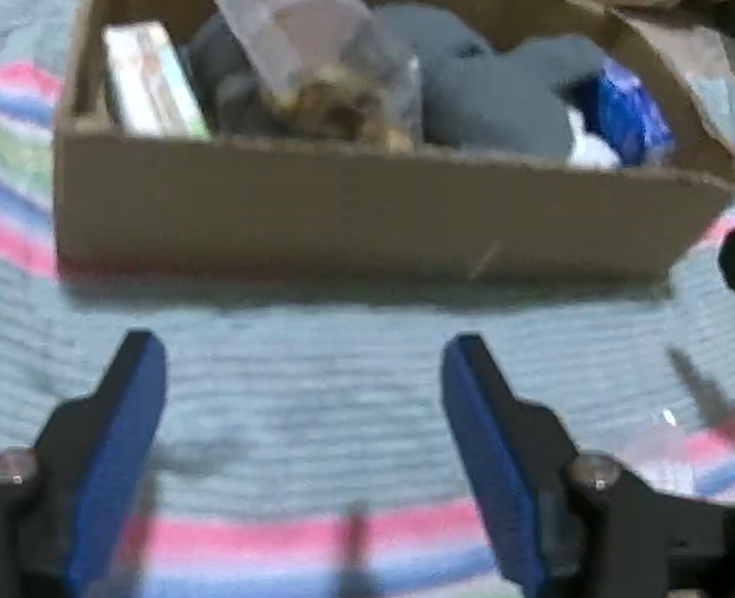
> Report the depth value at the cardboard box @ (363, 217). Report lengths in centimetres. Number only.
18.3
> Compute the depth of the green-white carton @ (150, 84) in camera coordinates. Report lengths in centimetres. Number only.
17.1
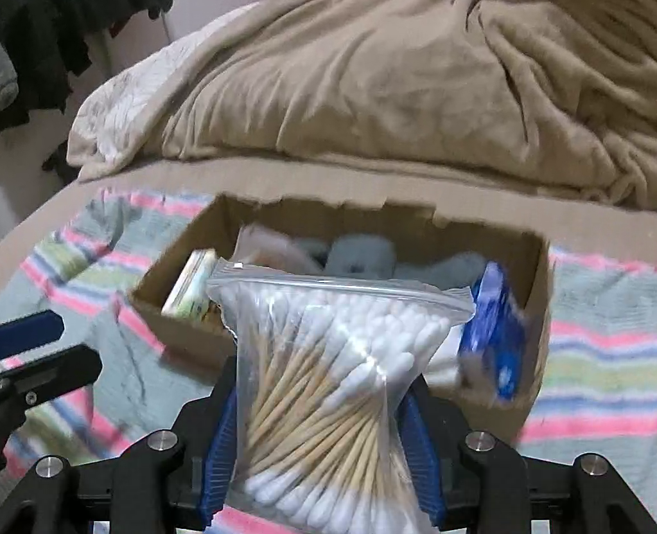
> Report the depth value at the open cardboard box @ (363, 227). Report lengths in centimetres. Number only.
27.7
> Compute the depth of point (9, 310) in camera coordinates. Report lengths in centimetres. Number only.
34.0
